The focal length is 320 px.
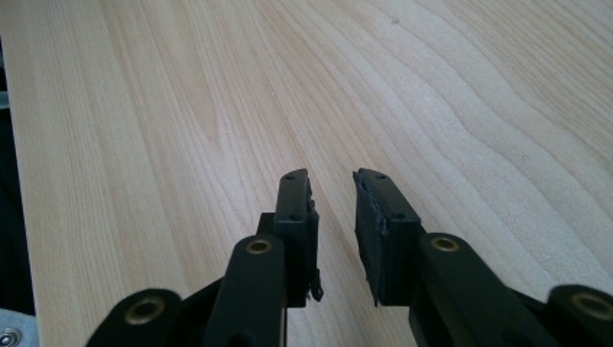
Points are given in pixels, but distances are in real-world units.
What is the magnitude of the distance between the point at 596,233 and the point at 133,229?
0.663 ft

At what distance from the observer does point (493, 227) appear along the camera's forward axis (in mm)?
125

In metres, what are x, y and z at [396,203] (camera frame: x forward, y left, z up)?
(0.077, -0.022, -0.007)

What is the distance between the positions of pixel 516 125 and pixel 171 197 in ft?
0.54

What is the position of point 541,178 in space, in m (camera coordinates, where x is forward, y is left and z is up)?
(0.126, -0.095, -0.002)

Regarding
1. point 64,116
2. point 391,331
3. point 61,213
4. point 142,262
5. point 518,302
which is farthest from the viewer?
point 64,116

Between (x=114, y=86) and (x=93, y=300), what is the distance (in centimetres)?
12.5

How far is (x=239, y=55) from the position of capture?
0.590 feet

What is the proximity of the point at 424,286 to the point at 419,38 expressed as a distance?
0.13 meters

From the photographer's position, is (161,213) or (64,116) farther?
(64,116)

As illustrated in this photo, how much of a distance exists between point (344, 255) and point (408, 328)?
1.44 inches

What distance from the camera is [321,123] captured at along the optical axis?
155 millimetres

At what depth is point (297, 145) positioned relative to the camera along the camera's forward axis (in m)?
0.15

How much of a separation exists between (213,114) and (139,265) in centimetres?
8.5

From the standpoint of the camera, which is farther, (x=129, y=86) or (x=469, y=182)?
(x=129, y=86)

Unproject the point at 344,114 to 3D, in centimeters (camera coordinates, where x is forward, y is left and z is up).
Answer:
(15.4, -1.9, 2.8)

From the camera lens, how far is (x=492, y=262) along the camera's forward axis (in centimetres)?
12.1

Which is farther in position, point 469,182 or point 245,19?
point 245,19

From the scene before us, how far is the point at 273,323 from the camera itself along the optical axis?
4.9 cm

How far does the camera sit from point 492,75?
14.4cm

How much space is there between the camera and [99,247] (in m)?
0.16

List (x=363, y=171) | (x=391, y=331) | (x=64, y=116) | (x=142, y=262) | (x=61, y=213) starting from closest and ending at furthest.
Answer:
(x=363, y=171), (x=391, y=331), (x=142, y=262), (x=61, y=213), (x=64, y=116)

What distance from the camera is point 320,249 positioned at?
0.14m
